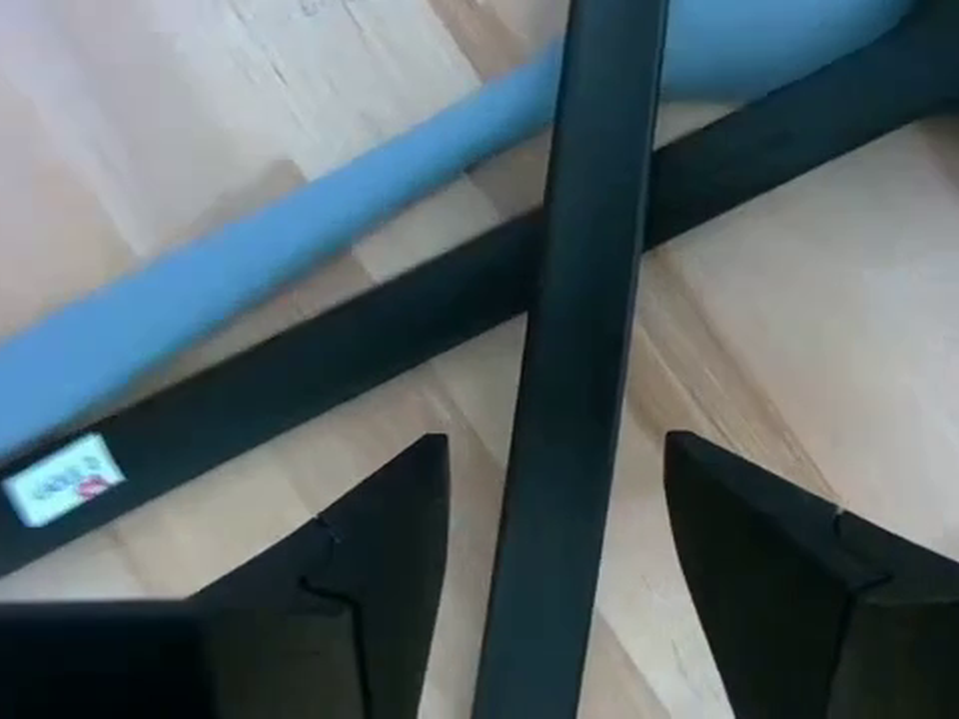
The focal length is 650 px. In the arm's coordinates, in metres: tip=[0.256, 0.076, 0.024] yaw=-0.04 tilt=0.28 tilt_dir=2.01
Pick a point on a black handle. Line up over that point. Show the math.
Black handle: pixel (576, 342)
Where the gripper would land: (572, 447)
Offset right in the picture: about 0.000 m
Offset up in the picture: about 0.020 m
Picture right, in the arm's axes = (cos(yaw), sin(yaw)) = (cos(-0.04), sin(-0.04)) = (0.999, -0.040)
Picture up, in the arm's axes = (-sin(yaw), cos(yaw)) = (0.040, 0.999)
Move = offset right * picture right + offset up * picture up = 0.000 * (0.999, -0.040) + 0.020 * (0.040, 0.999) = (0.001, 0.020) m
Target = tip + move = (0.256, 0.076) + (0.001, 0.020) = (0.257, 0.096) m
Length of the move = sqrt(0.001^2 + 0.020^2) = 0.02002 m
Lined up before the move (within 0.02 m)? 0.02002 >= 0.02, so no
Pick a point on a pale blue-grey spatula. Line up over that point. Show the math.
Pale blue-grey spatula: pixel (232, 280)
Where the gripper would land: (572, 447)
Offset right in the picture: about -0.072 m
Offset up in the picture: about 0.031 m
Picture right, in the arm's axes = (cos(yaw), sin(yaw)) = (cos(-0.04), sin(-0.04)) = (0.999, -0.040)
Picture up, in the arm's axes = (-sin(yaw), cos(yaw)) = (0.040, 0.999)
Move = offset right * picture right + offset up * picture up = -0.072 * (0.999, -0.040) + 0.031 * (0.040, 0.999) = (-0.071, 0.034) m
Target = tip + move = (0.256, 0.076) + (-0.071, 0.034) = (0.185, 0.110) m
Length of the move = sqrt((-0.071)^2 + 0.034^2) = 0.079 m
Lined up before the move (within 0.02 m)? 0.079 >= 0.02, so no
